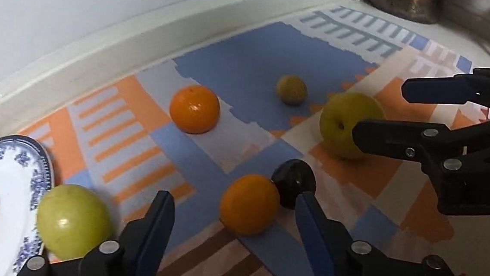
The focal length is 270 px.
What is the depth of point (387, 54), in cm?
31.2
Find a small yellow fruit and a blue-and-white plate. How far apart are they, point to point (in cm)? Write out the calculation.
Small yellow fruit: at (291, 90), depth ≈ 22.5 cm
Blue-and-white plate: at (11, 169), depth ≈ 18.5 cm
Offset across the image ≈ 27.3 cm
Depth offset = 22.5 - 18.5 = 4.0 cm
Total distance = √(offset across the image² + depth offset²) = √(27.3² + 4.0²) = 27.6 cm
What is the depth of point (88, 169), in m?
0.191
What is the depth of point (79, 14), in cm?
24.6
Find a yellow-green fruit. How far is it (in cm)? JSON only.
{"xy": [344, 109], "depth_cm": 16.4}
